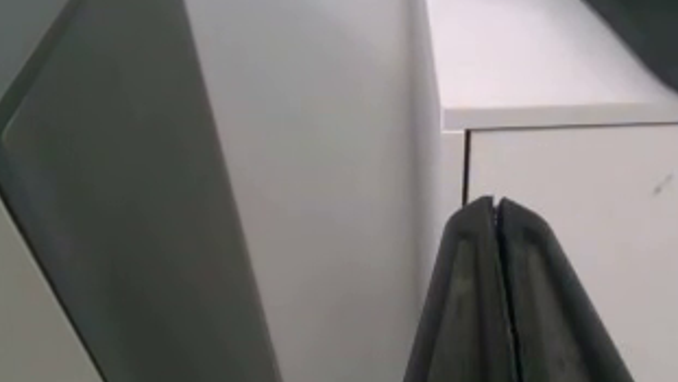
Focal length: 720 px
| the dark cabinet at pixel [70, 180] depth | 31.2 cm |
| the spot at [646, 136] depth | 24.0 cm |
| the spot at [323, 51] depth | 49.7 cm |
